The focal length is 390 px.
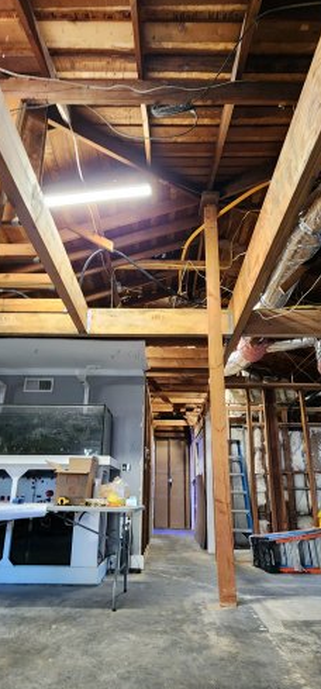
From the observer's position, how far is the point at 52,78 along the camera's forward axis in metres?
2.85

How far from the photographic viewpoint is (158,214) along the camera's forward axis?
4180 millimetres

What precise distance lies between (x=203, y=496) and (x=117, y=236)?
4526 millimetres

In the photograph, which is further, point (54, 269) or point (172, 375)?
point (172, 375)

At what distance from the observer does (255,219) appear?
4495 mm

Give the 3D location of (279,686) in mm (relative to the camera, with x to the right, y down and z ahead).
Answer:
(507, 1461, 1577)

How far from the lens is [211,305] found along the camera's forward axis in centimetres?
338

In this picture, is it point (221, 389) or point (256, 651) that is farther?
point (221, 389)

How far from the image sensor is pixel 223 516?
2.76 m

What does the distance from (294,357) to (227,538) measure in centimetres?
483

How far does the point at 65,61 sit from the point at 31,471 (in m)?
3.54

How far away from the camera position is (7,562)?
3571 millimetres

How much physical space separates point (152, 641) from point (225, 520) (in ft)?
3.08

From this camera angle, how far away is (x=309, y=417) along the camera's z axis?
7613 millimetres

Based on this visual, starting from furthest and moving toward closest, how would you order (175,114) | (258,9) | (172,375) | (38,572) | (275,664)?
(172,375)
(38,572)
(175,114)
(258,9)
(275,664)

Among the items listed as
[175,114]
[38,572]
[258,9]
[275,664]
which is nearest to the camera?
[275,664]

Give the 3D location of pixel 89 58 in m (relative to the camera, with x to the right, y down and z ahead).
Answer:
(-0.49, -1.97, 2.79)

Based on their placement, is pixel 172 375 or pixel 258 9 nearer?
pixel 258 9

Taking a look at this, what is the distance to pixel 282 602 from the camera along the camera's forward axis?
2.98 m

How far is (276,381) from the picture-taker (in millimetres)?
7456

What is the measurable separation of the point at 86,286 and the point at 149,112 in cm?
277

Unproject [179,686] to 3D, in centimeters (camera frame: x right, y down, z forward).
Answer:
(8, 144, 156)

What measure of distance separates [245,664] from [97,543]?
211 centimetres
